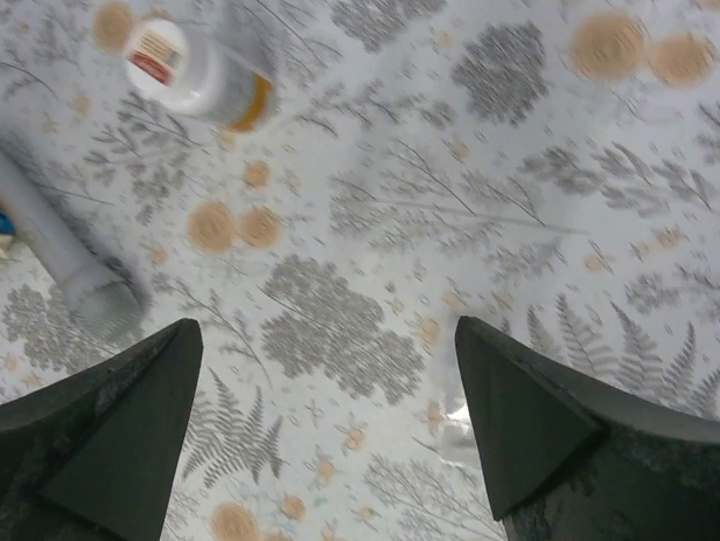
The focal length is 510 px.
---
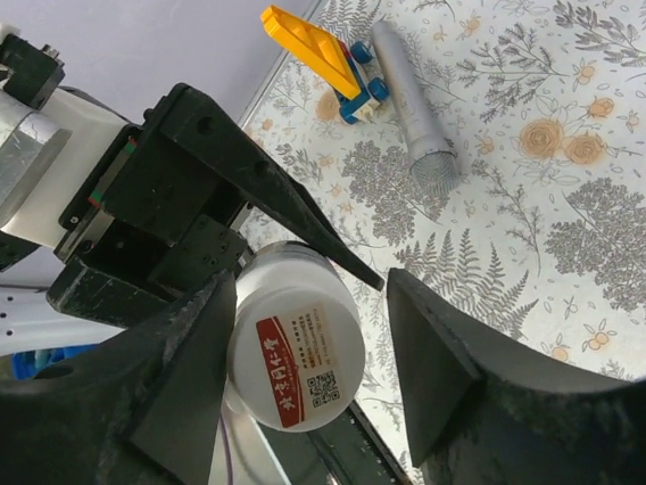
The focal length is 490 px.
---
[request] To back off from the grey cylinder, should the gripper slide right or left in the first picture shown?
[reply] Right
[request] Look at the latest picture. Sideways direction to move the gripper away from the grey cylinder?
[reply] Left
